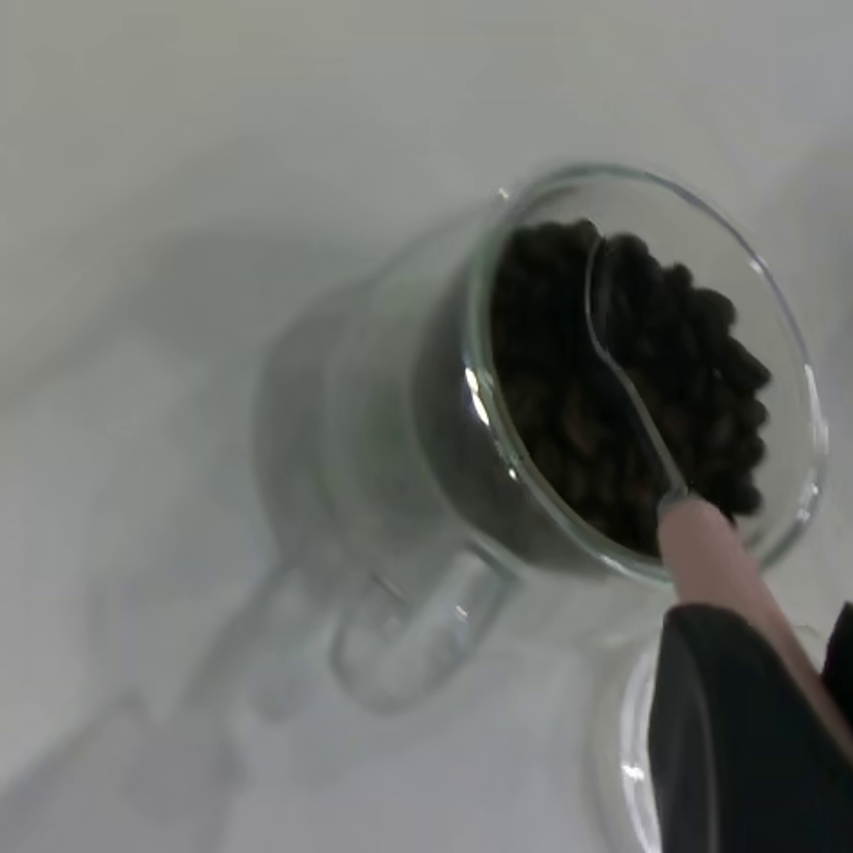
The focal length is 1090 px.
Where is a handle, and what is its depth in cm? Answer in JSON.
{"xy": [404, 640], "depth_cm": 27.1}
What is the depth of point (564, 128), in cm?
34.8
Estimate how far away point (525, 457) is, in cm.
21.1
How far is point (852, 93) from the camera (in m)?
0.424
